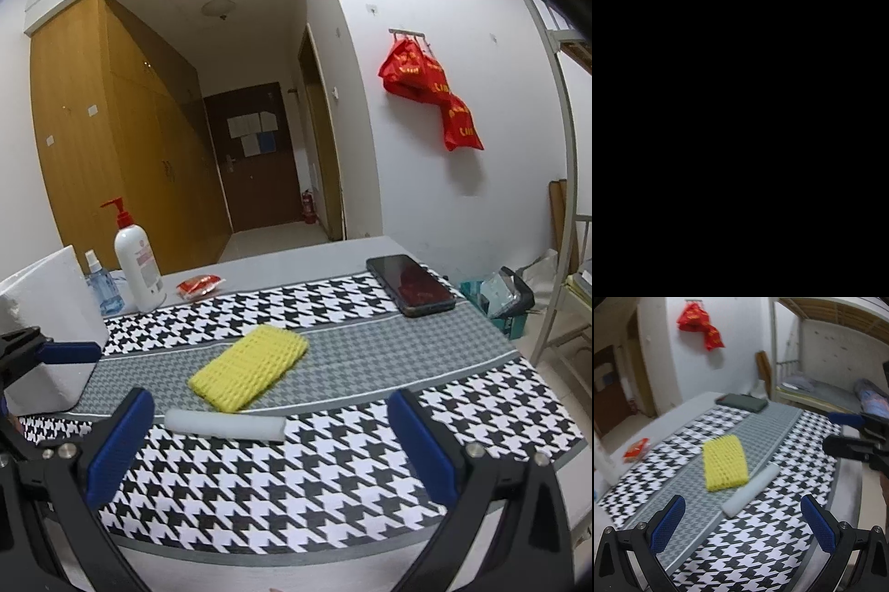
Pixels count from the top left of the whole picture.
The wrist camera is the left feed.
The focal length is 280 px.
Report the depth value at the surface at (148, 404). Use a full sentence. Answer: The range from the camera to the surface at (148, 404) is 95 mm.
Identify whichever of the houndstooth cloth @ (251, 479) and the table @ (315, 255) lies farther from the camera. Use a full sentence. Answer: Between the houndstooth cloth @ (251, 479) and the table @ (315, 255), the greater distance from the camera belongs to the table.
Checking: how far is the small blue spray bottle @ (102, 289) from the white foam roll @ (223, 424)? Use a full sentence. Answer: The estimated distance from the white foam roll @ (223, 424) to the small blue spray bottle @ (102, 289) is 397 mm.
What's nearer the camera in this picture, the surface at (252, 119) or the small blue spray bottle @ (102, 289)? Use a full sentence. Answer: Of the surface at (252, 119) and the small blue spray bottle @ (102, 289), the camera is closer to the small blue spray bottle @ (102, 289).
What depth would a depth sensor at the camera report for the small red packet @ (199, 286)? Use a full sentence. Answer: The small red packet @ (199, 286) sits 429 mm from the camera.
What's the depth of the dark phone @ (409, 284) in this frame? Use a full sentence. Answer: From where the picture was taken, the dark phone @ (409, 284) is about 356 mm away.
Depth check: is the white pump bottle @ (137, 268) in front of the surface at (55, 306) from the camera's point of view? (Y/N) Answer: N
